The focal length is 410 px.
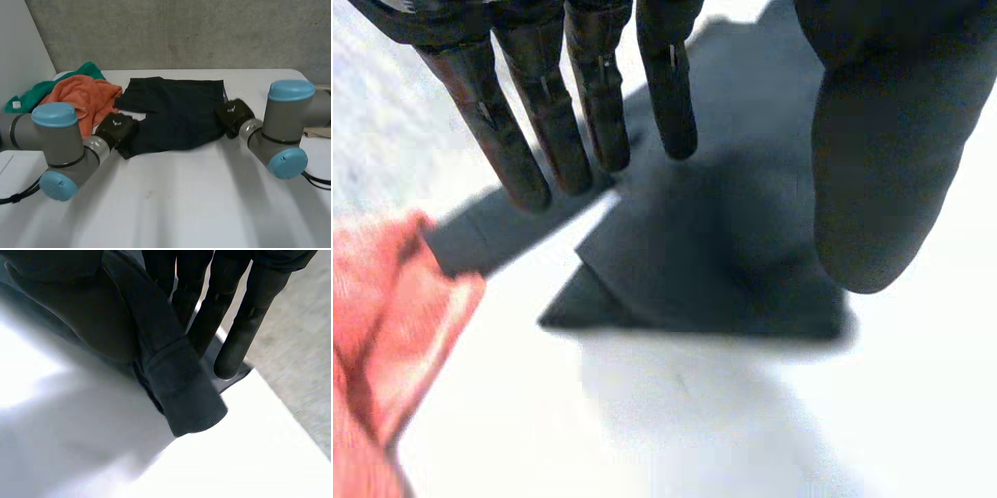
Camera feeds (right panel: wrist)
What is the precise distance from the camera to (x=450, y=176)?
55.0 cm

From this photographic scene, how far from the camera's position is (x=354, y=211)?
498mm

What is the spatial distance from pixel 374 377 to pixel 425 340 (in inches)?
1.16

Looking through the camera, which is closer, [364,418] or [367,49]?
[364,418]

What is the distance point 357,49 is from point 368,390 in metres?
0.455

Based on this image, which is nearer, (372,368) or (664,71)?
(664,71)

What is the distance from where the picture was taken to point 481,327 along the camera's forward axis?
231mm

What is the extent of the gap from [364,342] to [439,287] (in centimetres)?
5.1

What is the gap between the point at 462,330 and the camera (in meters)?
0.234

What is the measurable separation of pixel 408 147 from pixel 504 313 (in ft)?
1.326

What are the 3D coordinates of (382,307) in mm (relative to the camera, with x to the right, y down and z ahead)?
(-163, 32, 232)

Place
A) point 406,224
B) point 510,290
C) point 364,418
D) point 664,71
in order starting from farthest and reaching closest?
1. point 406,224
2. point 510,290
3. point 364,418
4. point 664,71

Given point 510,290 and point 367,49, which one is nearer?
point 510,290

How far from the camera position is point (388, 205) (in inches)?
20.30

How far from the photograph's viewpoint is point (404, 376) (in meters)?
0.213

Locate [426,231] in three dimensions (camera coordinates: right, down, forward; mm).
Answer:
(-180, -16, 304)

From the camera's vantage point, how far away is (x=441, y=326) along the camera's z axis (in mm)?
236

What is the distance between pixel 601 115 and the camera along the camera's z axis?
0.475ft

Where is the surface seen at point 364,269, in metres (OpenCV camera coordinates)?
(-0.184, 0.010, 0.246)

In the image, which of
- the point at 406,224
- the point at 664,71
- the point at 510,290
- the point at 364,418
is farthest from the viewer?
the point at 406,224

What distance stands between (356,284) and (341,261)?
22 mm

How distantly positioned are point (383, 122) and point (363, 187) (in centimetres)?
8.5

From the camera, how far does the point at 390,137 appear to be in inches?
19.77
